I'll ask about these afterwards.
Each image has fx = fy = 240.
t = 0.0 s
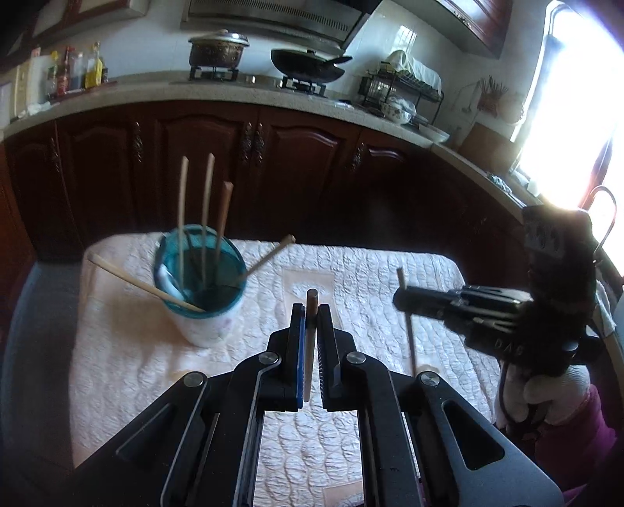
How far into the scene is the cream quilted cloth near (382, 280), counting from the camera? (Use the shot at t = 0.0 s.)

49.7 cm

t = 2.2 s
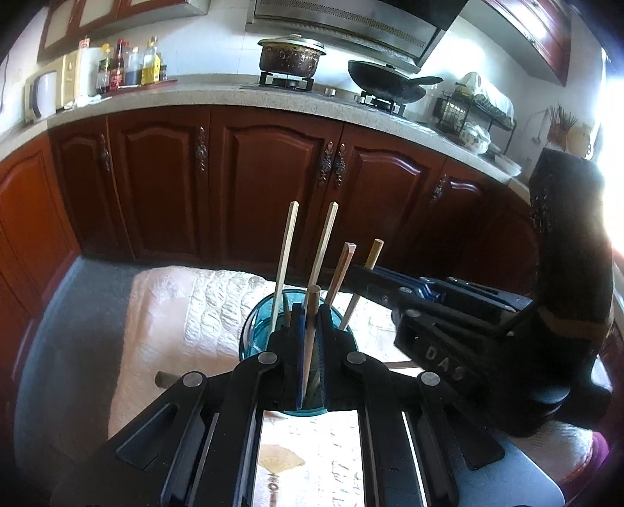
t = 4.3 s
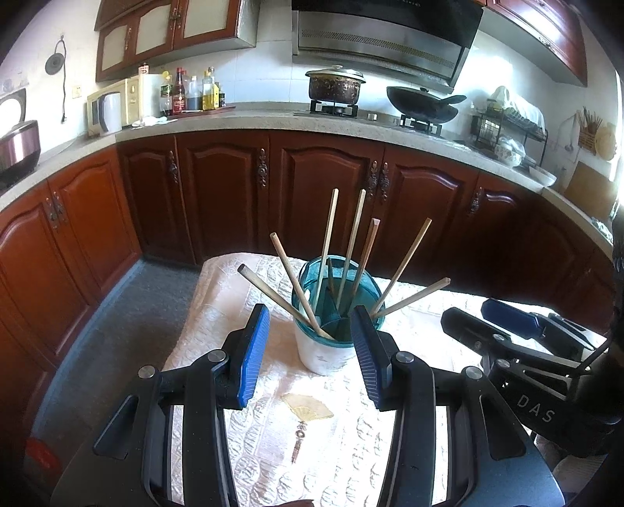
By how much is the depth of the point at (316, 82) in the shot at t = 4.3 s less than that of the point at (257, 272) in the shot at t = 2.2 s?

23.9 cm

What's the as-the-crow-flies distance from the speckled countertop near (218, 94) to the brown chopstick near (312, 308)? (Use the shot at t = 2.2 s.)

67.3 cm

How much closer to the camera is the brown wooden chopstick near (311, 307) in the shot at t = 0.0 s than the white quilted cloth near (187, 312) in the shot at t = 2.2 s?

18.5 cm

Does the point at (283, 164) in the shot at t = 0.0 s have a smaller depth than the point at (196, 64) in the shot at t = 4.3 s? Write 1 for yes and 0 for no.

1

